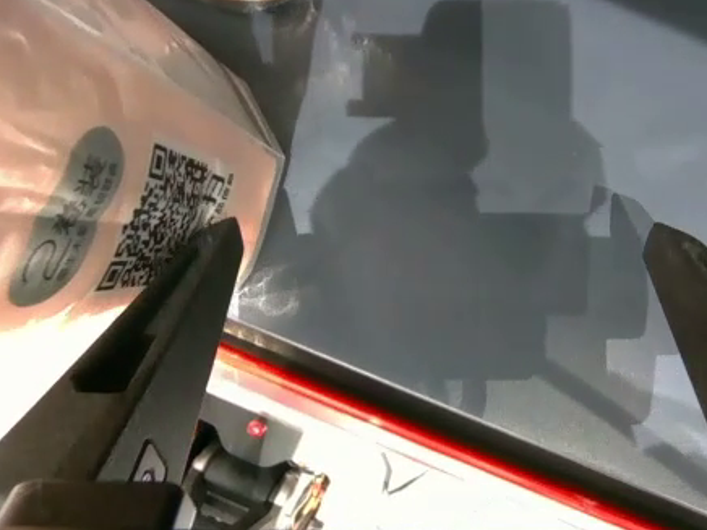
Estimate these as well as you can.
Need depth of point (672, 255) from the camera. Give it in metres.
0.108 metres

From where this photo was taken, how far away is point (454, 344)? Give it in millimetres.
159 millimetres

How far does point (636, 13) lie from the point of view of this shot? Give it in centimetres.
15.3 centimetres

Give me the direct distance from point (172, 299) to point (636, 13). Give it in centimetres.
15.5 centimetres

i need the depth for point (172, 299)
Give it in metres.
0.098 metres

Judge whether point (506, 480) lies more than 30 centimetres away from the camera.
nope

